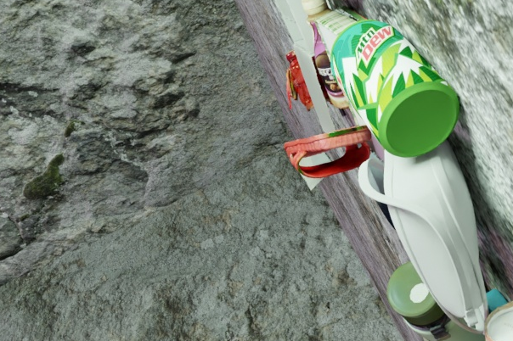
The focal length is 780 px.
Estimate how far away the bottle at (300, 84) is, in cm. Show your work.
Edges: (288, 51), (308, 110)
Actual size across the view: about 10.8 cm
Size in pixels = sqrt((308 - 288)^2 + (110 - 51)^2) = 62 px
Depth = focal length * actual size / size in pixels = 780 * 10.8 / 62 = 135.9 cm
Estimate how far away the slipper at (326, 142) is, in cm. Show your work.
Edges: (287, 157), (371, 137)
Actual size across the view: about 11.5 cm
Size in pixels = sqrt((371 - 287)^2 + (157 - 137)^2) = 86 px
Depth = focal length * actual size / size in pixels = 780 * 11.5 / 86 = 104.3 cm
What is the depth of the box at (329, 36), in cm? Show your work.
Edges: (328, 9), (382, 155)
Actual size across the view: about 20.0 cm
Size in pixels = sqrt((382 - 328)^2 + (155 - 9)^2) = 156 px
Depth = focal length * actual size / size in pixels = 780 * 20.0 / 156 = 100.0 cm
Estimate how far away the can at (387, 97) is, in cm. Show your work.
Edges: (339, 34), (442, 142)
Actual size across the view: about 14.6 cm
Size in pixels = sqrt((442 - 339)^2 + (142 - 34)^2) = 149 px
Depth = focal length * actual size / size in pixels = 780 * 14.6 / 149 = 76.4 cm
